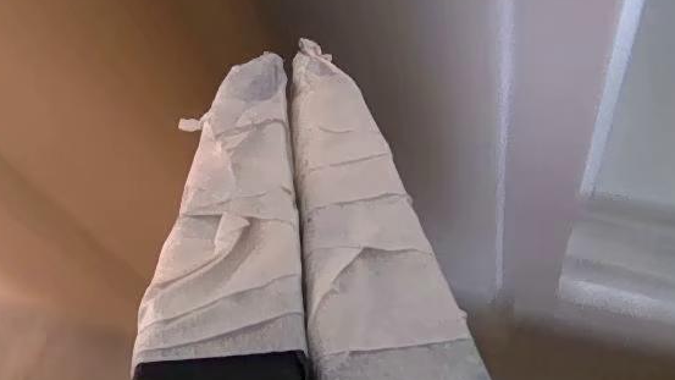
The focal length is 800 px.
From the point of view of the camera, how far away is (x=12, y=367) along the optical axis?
2.742 feet

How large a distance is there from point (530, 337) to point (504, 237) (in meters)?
0.204

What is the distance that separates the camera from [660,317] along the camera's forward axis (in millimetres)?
720

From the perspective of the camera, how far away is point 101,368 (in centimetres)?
82.1

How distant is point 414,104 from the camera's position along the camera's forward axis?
0.448 m

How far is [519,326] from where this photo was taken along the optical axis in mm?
778

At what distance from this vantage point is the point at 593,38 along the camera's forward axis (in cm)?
38.6

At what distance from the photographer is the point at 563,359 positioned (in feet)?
2.539

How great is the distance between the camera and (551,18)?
378 millimetres

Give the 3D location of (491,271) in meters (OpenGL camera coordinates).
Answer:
(0.121, -0.065, -0.682)

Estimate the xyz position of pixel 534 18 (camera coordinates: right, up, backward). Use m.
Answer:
(0.089, 0.079, -0.380)

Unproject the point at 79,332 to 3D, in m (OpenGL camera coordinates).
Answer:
(-0.277, -0.154, -0.837)

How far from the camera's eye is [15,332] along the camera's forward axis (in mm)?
849
